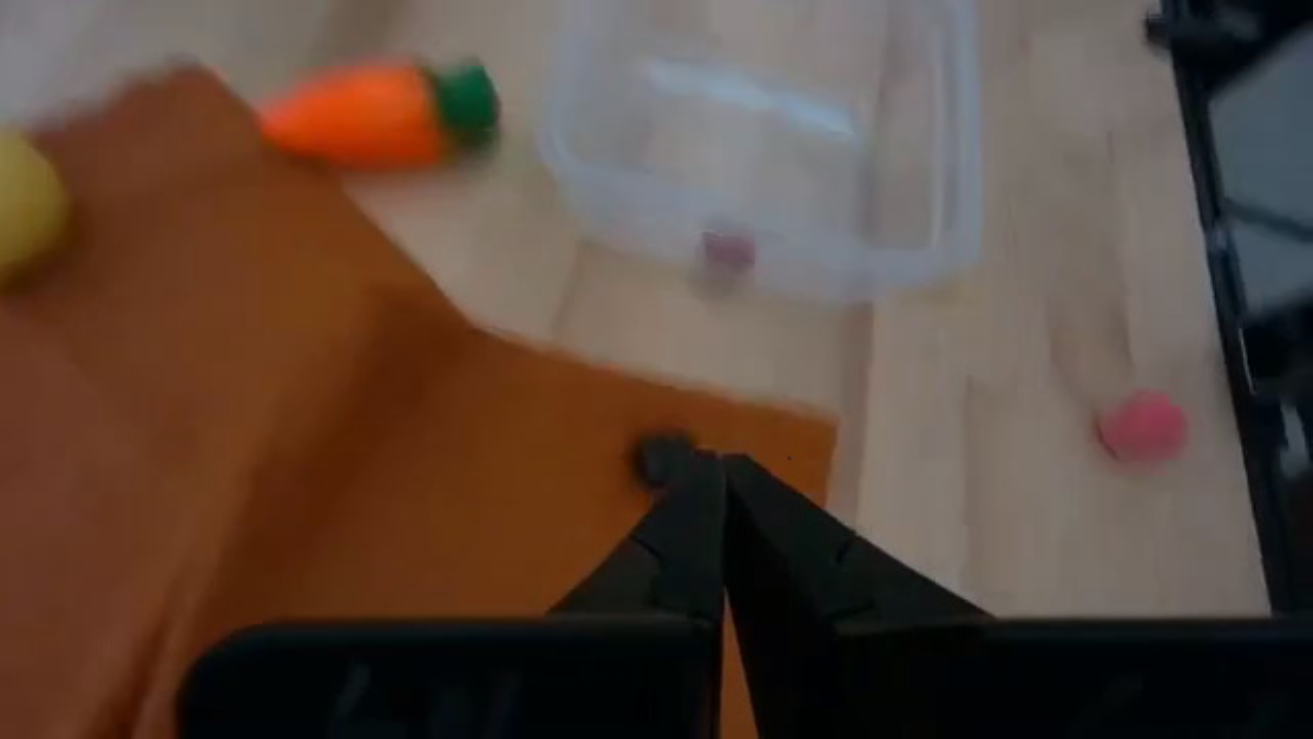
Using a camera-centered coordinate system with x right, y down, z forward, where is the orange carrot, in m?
-0.110, -0.102, 0.258
